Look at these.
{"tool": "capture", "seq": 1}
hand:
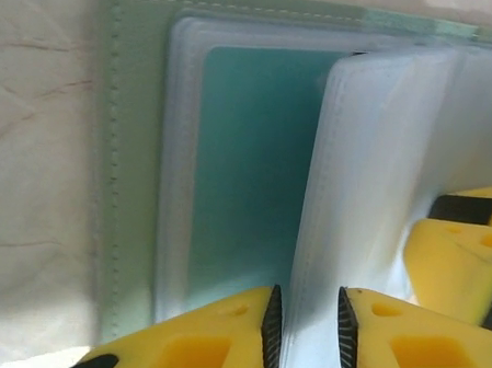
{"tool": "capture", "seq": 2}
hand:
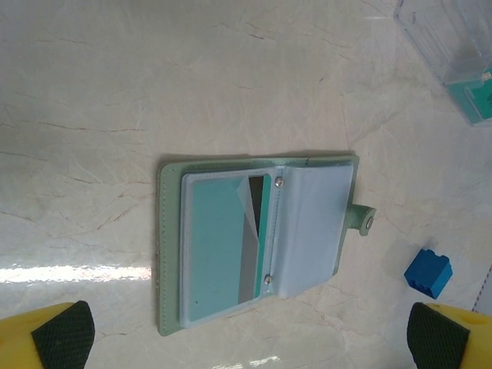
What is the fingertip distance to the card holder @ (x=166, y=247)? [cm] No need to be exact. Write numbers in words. nine centimetres
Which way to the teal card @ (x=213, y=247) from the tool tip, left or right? left
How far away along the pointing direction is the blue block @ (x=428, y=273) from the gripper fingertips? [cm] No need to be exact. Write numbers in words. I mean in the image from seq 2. twenty-one centimetres
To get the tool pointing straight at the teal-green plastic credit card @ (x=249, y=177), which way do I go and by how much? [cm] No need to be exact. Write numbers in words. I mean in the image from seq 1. left one centimetre / up two centimetres
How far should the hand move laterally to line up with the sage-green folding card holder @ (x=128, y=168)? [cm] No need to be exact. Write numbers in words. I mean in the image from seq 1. left four centimetres
